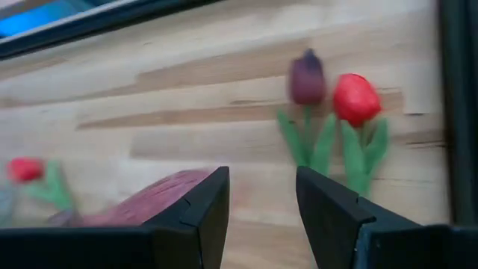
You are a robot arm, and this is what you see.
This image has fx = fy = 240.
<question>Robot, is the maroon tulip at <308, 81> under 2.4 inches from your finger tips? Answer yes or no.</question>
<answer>No</answer>
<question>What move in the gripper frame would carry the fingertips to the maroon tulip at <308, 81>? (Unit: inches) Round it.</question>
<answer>2 inches right, then 1 inch up, then 5 inches forward</answer>
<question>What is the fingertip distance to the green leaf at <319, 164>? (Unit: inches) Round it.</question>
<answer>5 inches</answer>
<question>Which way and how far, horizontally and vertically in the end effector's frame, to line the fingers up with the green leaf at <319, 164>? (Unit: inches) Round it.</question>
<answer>2 inches right, 2 inches down</answer>
